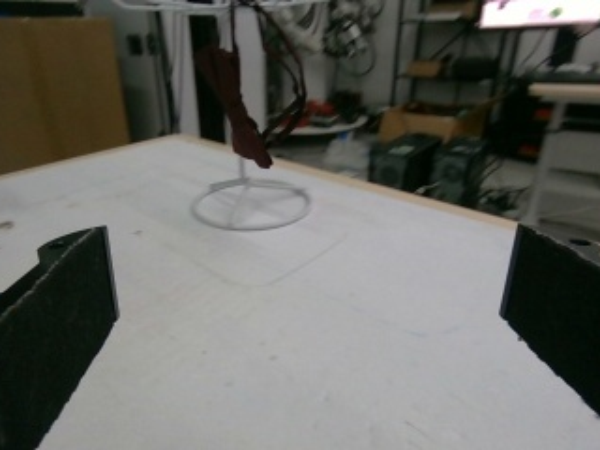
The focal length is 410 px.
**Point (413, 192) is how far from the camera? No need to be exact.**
1.76 meters

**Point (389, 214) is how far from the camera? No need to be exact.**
0.45 meters

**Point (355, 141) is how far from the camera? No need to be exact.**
3.09 meters

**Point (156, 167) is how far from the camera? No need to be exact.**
0.60 meters

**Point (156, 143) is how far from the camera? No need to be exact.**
0.72 meters

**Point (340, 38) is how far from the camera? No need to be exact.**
3.07 meters

